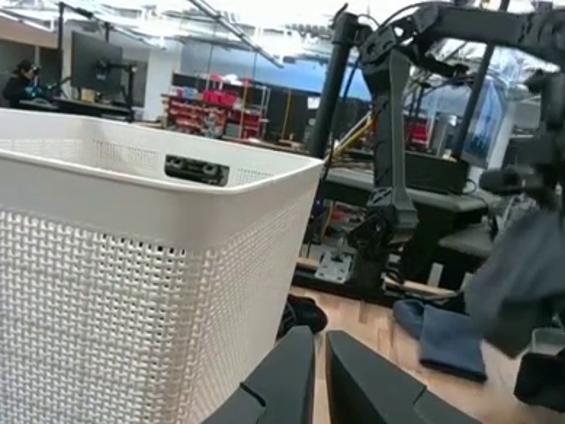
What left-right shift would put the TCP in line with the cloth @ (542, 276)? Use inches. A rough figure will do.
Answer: Lining my fingers up with the cloth @ (542, 276) takes a sideways move of 10 inches right.
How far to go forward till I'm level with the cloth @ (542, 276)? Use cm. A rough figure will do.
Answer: The remaining forward travel before the fingers are even with the cloth @ (542, 276) is 34 centimetres.
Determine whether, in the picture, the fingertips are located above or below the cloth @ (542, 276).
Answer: In the picture, the fingertips are below the cloth @ (542, 276).
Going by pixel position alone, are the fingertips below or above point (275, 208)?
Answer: The fingertips appear below point (275, 208) in the picture.
